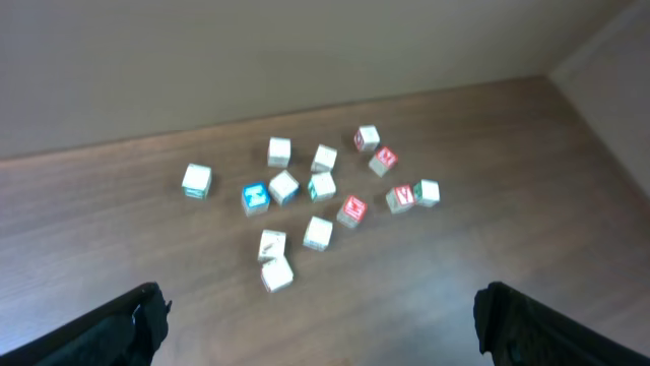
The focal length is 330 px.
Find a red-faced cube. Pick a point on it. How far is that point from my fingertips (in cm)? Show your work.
Where the fingertips would meet: pixel (322, 300), depth ≈ 9.5 cm
Red-faced cube: pixel (400, 198), depth ≈ 50.7 cm
Ahead = object depth - fingertip depth = 50.7 - 9.5 = 41.2 cm
Right of the fingertips ≈ 11.6 cm
Down from the fingertips ≈ -1.1 cm
Straight-line distance = sqrt(ahead^2 + right^2 + down^2) = sqrt(41.2^2 + 11.6^2 + (-1.1)^2) = 42.8 cm
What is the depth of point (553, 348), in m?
0.067
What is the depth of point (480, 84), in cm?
74.5
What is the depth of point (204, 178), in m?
0.440
